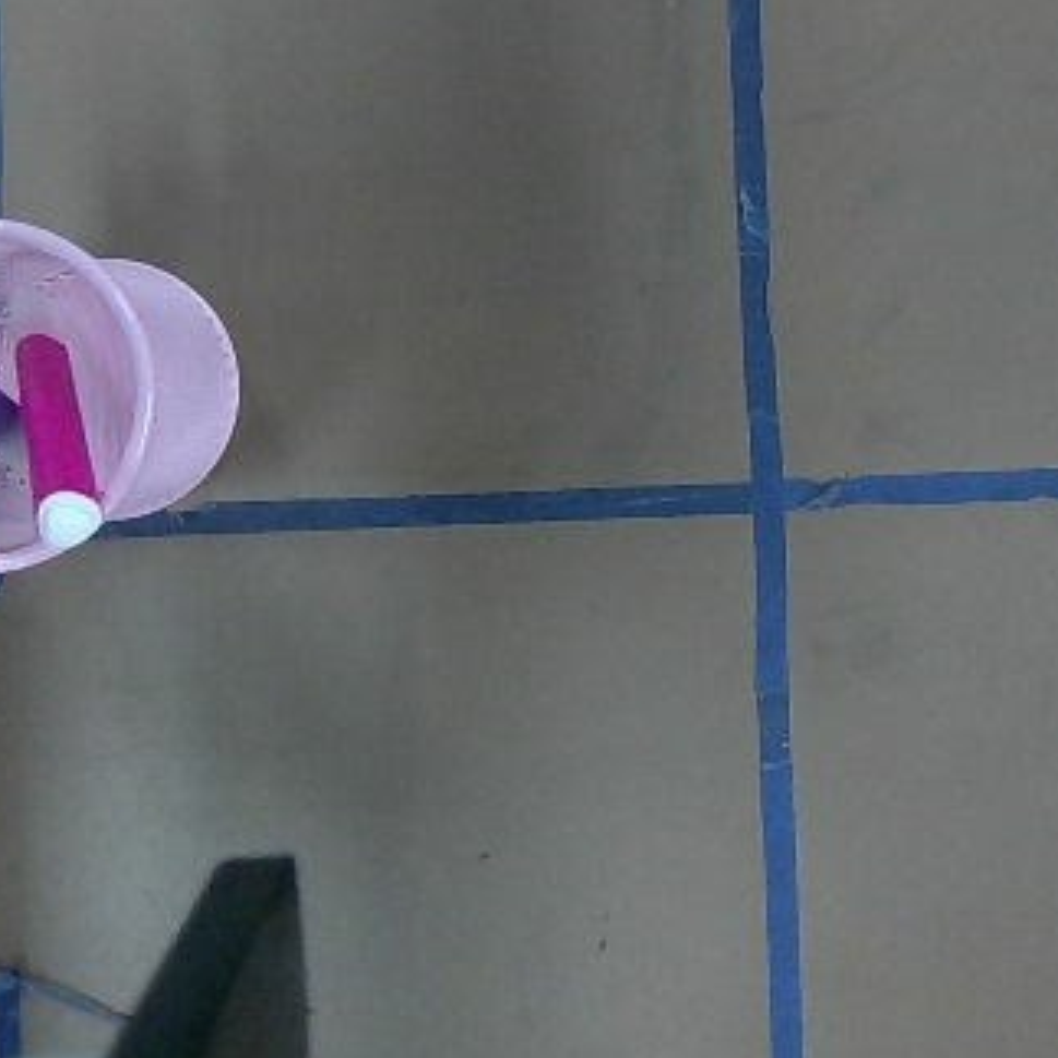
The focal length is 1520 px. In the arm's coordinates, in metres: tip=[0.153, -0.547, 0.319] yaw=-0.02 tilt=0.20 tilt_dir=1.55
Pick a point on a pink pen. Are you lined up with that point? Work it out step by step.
Pink pen: at (63, 483)
Spot straight below the gripper: (687, 604)
Offset right in the picture ≈ -0.158 m
Offset up in the picture ≈ 0.043 m
Picture right, in the arm's axes = (cos(yaw), sin(yaw)) = (cos(-0.02), sin(-0.02)) = (1.000, -0.020)
Picture up, in the arm's axes = (-sin(yaw), cos(yaw)) = (0.020, 1.000)
Move = offset right · picture right + offset up · picture up = -0.158 · (1.000, -0.020) + 0.043 · (0.020, 1.000) = (-0.157, 0.046) m
New position = tip + move = (0.153, -0.547) + (-0.157, 0.046) = (-0.004, -0.501) m
Length of the move = √((-0.157)² + 0.046²) = 0.164 m
Lined up (within 0.02 m)? 0.164 ≥ 0.02, so no
